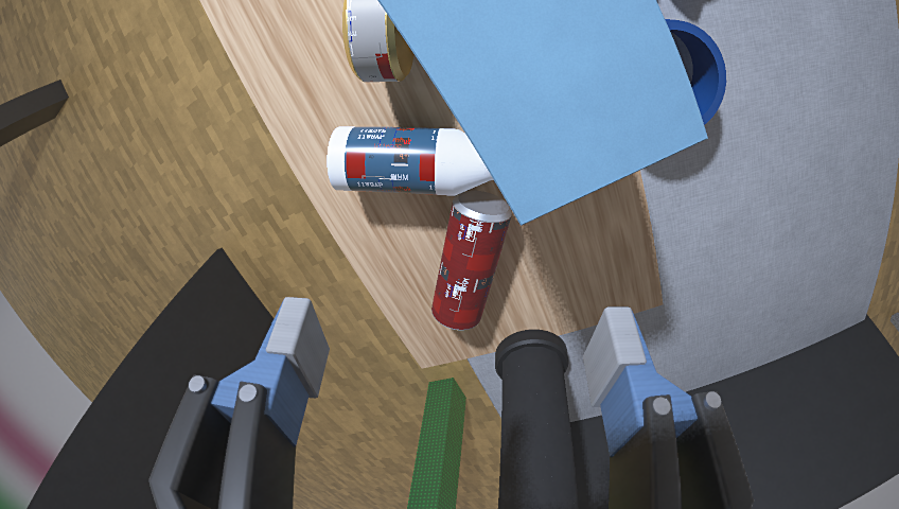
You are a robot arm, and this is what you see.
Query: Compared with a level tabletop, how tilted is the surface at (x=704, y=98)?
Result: 90°.
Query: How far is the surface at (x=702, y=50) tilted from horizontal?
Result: 90°.
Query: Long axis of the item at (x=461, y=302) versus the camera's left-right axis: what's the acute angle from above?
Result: 80°.
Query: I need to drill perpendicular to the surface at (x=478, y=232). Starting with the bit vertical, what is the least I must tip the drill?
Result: 0°.
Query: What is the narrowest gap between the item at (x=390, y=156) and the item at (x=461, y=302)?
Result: 0.5 centimetres.
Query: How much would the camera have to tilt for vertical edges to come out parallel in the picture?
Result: 56°.
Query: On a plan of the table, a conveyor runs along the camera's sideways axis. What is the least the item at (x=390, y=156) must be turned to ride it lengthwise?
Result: 1°.
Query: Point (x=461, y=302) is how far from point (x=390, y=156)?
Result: 15.3 centimetres.
